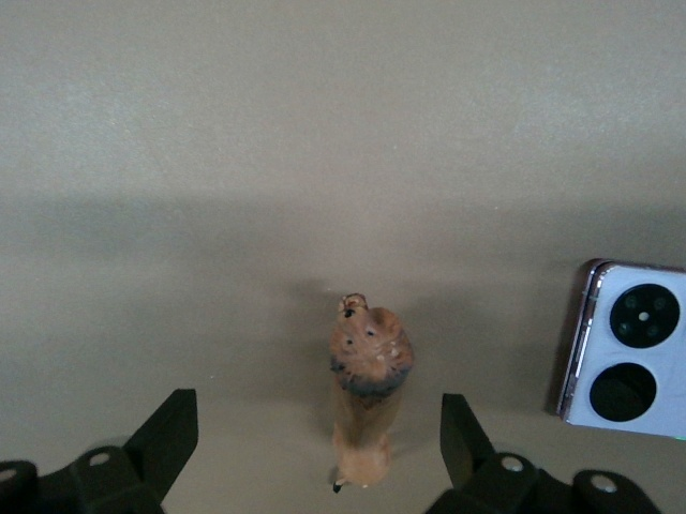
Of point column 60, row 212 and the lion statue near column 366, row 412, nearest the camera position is the lion statue near column 366, row 412.
